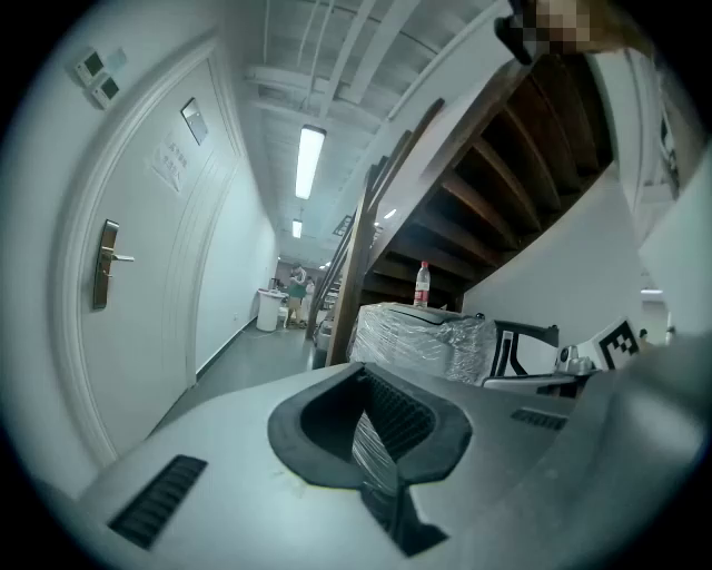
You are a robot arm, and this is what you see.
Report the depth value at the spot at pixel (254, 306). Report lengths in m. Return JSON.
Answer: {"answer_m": 3.13}
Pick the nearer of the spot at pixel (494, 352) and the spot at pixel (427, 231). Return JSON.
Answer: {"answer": "spot at pixel (494, 352)"}
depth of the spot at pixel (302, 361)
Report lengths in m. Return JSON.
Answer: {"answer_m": 2.17}
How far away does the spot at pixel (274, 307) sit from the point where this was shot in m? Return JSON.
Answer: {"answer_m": 3.10}
